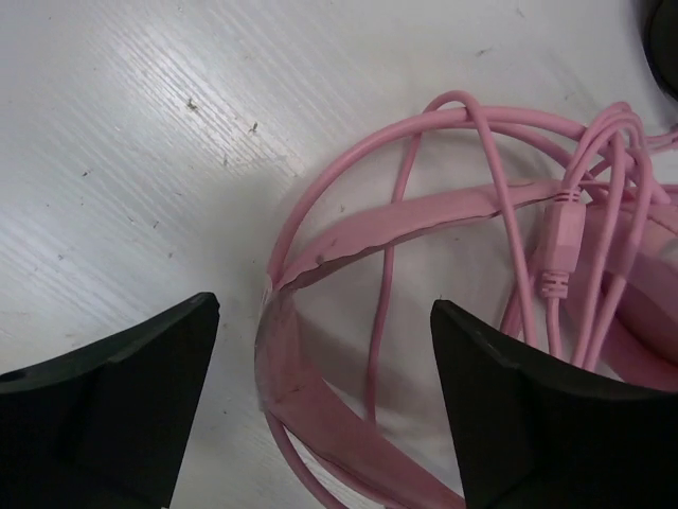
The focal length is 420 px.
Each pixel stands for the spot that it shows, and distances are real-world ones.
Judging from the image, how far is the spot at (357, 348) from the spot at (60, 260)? about 13.2cm
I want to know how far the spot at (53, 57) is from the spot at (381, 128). about 12.9cm
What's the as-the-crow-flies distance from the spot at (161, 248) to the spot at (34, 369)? about 9.5cm
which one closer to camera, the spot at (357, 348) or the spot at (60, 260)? the spot at (60, 260)
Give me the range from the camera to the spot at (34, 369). about 8.3cm
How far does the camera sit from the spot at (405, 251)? about 19.7cm
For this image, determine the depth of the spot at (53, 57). about 15.5cm
